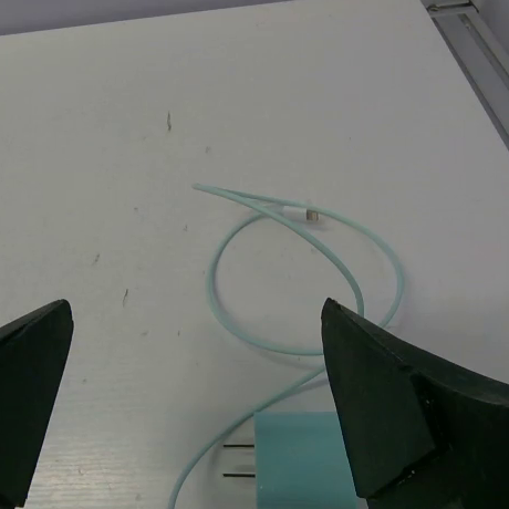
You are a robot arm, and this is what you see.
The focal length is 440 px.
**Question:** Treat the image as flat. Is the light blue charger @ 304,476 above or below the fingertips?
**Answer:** Below

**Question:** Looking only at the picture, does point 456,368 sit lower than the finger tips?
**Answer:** Yes

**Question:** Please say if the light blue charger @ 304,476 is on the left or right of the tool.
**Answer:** Right

